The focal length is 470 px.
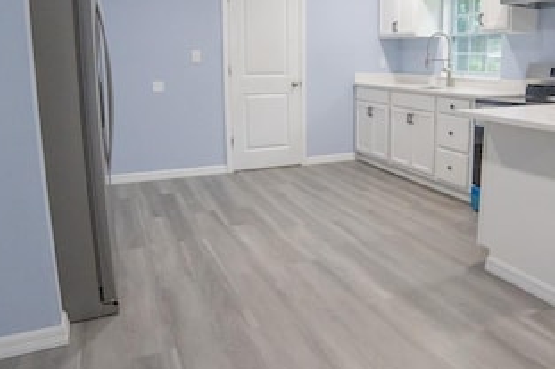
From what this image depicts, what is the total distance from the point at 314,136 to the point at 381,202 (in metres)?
1.62

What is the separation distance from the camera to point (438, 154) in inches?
155

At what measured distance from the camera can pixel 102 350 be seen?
2.18m

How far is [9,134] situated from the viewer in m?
1.96

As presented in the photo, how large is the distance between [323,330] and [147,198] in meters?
2.54

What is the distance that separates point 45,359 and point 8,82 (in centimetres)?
110

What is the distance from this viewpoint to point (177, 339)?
87.0 inches

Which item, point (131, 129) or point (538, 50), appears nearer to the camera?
point (538, 50)

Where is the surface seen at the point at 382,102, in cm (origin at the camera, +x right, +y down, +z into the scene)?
(111, -86, 470)

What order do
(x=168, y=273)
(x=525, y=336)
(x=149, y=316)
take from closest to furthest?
(x=525, y=336), (x=149, y=316), (x=168, y=273)

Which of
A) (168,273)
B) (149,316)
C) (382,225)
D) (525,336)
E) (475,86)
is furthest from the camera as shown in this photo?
(475,86)

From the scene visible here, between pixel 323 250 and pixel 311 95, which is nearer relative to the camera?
pixel 323 250

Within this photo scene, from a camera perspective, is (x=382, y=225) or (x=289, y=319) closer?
(x=289, y=319)

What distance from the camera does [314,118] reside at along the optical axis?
5.23m

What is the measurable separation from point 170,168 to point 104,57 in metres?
2.63

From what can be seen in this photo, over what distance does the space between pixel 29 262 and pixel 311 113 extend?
3546 mm

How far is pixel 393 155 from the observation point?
462cm

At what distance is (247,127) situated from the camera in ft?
16.5

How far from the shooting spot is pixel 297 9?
4.88 metres

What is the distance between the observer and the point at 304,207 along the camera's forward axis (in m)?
3.84

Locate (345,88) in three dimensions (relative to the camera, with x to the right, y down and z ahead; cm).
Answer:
(80, -112, 526)

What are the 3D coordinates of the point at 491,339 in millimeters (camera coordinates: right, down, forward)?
(932, 665, 1986)

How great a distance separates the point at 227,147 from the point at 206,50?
996 mm
